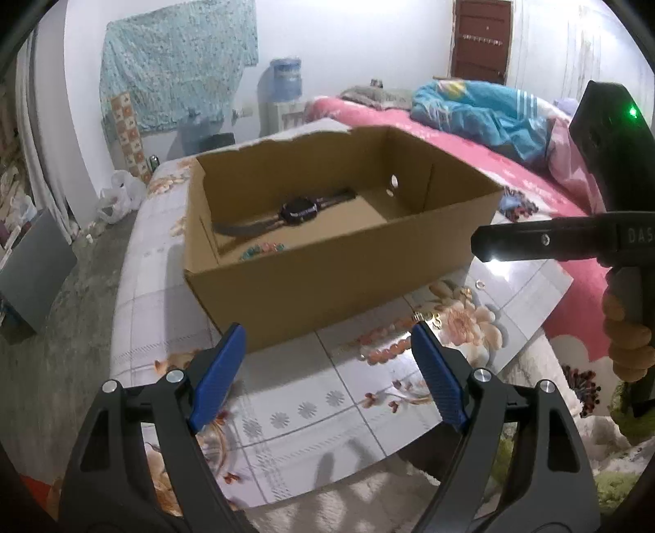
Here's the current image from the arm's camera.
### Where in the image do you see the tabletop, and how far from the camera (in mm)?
(327, 410), 179 millimetres

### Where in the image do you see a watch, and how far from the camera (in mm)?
(298, 211), 345 millimetres

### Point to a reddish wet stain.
Reddish wet stain not visible

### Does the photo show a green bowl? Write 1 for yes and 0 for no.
0

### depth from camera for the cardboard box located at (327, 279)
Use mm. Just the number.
184

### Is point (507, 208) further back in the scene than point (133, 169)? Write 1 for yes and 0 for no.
0

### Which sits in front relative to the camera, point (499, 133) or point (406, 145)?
point (406, 145)

